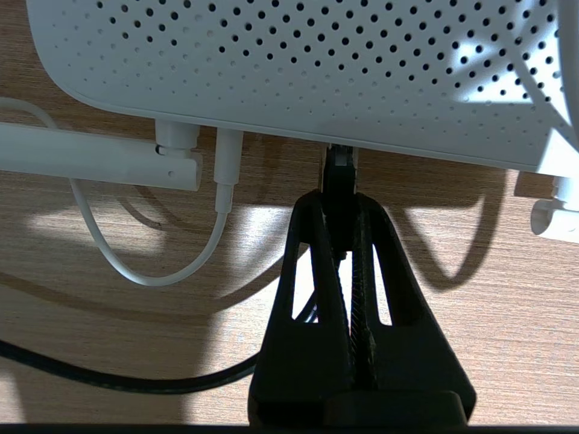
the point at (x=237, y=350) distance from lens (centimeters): 17.7
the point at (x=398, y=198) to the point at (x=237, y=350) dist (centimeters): 9.8
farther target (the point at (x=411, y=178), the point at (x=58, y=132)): point at (x=411, y=178)
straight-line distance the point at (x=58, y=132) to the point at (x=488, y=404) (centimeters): 20.9
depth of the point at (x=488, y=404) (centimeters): 18.0
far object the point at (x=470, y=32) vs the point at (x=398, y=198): point at (x=398, y=198)
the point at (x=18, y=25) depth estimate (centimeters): 13.8
